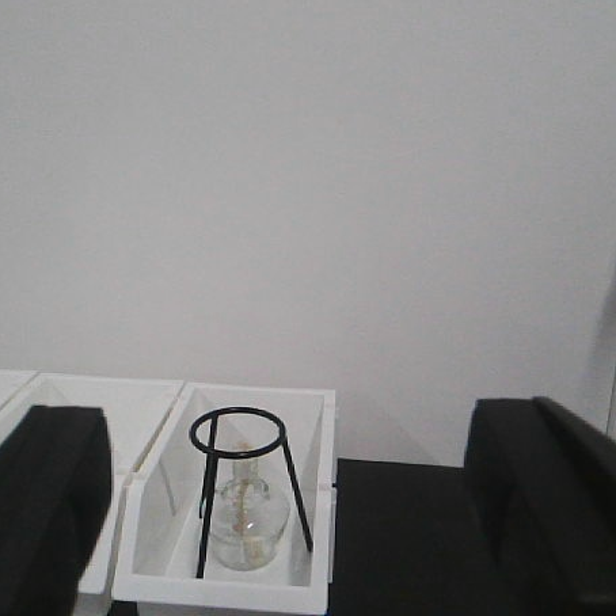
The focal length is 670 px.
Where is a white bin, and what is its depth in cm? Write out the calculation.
Position in the image: (158, 561)
Opposite edges: (127, 496), (332, 507)
Size in pixels = √((332 − 127)² + (507 − 496)²) = 205 px
Physical size ≈ 15.3 cm
Distance = focal length × physical size ÷ size in pixels = 670 × 15.3 ÷ 205 = 50.0 cm
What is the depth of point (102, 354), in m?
0.766
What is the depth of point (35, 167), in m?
0.716
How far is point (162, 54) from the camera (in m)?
0.672
